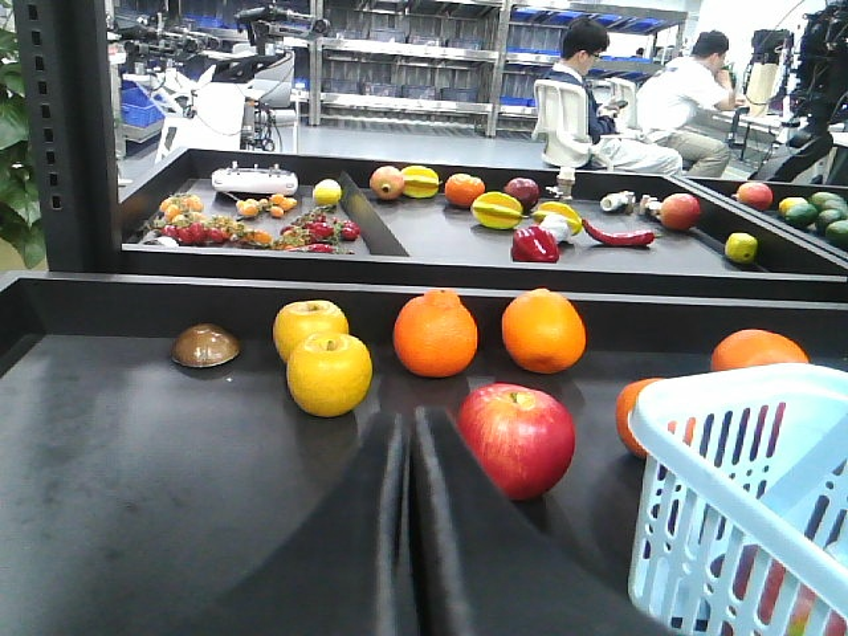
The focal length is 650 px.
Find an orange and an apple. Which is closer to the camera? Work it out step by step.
Orange: at (433, 325), depth ≈ 70.2 cm
Apple: at (517, 429), depth ≈ 51.3 cm
Depths: 51.3 < 70.2
Closer: apple
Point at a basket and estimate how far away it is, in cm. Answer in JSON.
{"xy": [740, 539], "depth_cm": 34.0}
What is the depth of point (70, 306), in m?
0.737
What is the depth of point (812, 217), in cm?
149.2
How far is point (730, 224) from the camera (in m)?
1.331
